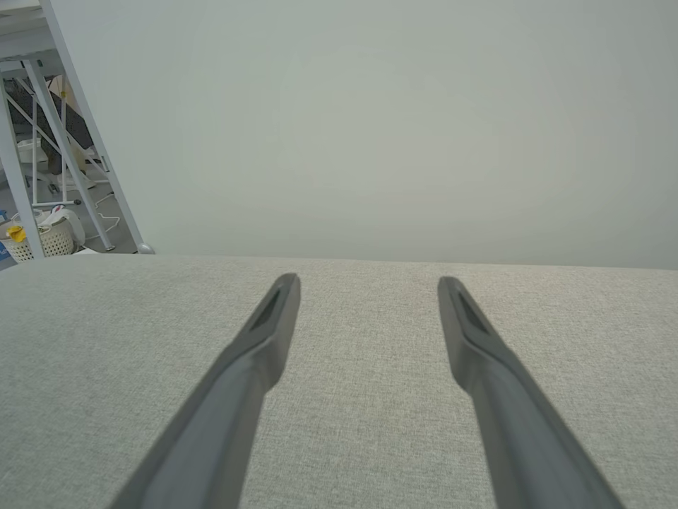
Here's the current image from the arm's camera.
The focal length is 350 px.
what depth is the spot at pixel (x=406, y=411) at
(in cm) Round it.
23 cm
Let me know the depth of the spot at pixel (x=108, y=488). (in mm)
203 mm
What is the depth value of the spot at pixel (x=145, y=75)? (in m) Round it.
0.59 m
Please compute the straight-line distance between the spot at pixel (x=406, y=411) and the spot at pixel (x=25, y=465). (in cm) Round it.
25 cm
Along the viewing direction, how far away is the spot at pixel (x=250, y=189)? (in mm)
642 mm
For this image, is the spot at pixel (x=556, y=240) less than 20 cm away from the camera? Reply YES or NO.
NO
